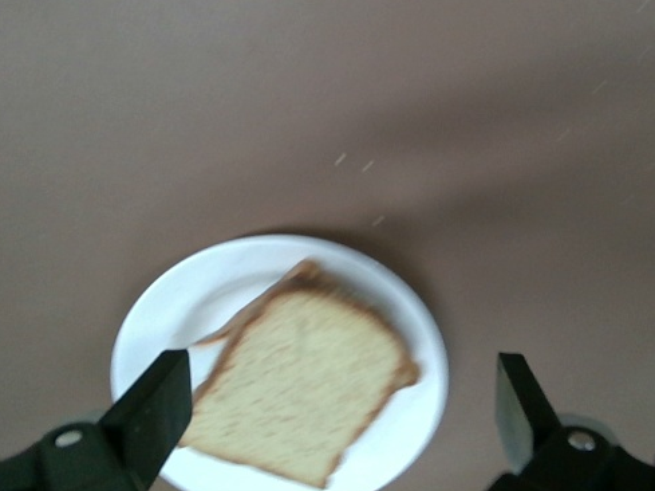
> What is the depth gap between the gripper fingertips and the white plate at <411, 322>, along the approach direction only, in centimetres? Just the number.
17.3
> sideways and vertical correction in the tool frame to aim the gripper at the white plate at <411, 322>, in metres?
right by 0.032, then down by 0.057
